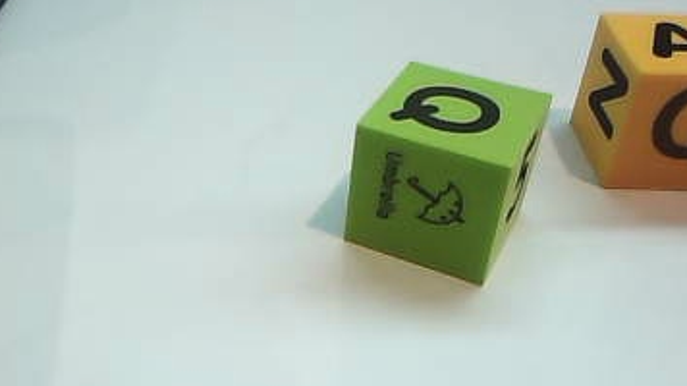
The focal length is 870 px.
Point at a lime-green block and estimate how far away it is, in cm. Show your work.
Position in the image: (448, 139)
Edge pixels: (411, 261), (466, 76)
Size in pixels = √((466 - 411)² + (261 - 76)²) = 193 px
Real size ≈ 6.8 cm
Depth = focal length · real size / size in pixels = 870 · 6.8 / 193 = 30.7 cm
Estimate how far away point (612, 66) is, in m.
0.34
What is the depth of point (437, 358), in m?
0.27
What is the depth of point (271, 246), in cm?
31.6
